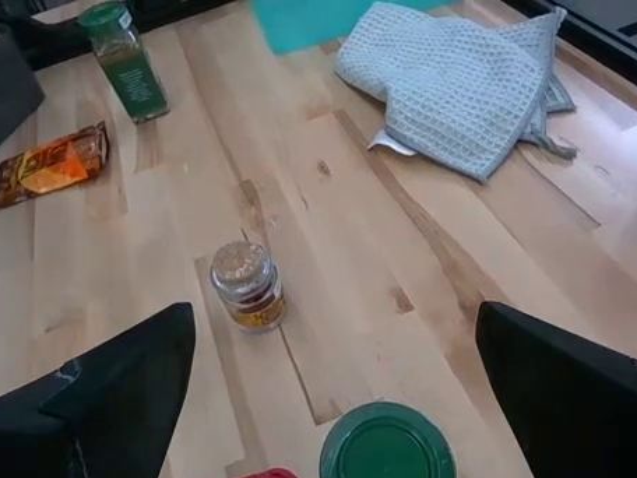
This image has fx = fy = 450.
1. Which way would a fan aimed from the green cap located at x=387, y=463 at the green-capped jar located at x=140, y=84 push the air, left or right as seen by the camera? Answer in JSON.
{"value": "left"}
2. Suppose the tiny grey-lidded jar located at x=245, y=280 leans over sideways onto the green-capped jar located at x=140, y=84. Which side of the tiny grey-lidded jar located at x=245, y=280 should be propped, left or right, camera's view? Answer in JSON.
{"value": "left"}
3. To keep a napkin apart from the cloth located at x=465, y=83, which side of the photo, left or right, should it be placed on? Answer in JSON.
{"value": "left"}
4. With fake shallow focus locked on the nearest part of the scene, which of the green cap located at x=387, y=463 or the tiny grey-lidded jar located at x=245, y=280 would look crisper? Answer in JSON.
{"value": "the green cap"}
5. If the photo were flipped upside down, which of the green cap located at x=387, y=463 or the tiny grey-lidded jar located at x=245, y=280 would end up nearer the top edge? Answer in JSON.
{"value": "the green cap"}
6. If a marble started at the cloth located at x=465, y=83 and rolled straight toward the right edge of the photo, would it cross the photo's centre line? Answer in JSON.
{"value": "no"}
